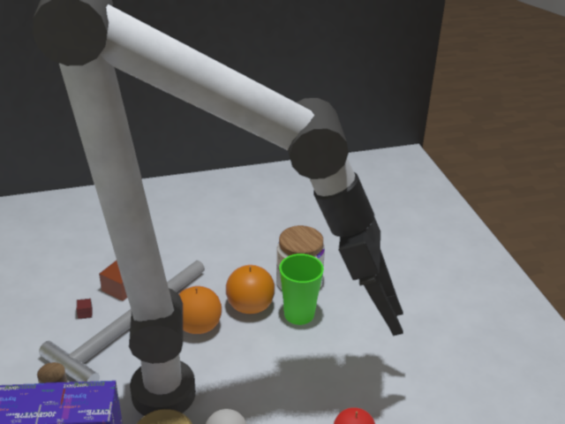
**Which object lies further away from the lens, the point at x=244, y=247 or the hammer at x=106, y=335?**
the point at x=244, y=247

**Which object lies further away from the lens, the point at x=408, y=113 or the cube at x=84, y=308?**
the point at x=408, y=113

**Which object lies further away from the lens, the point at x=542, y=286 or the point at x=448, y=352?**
the point at x=542, y=286

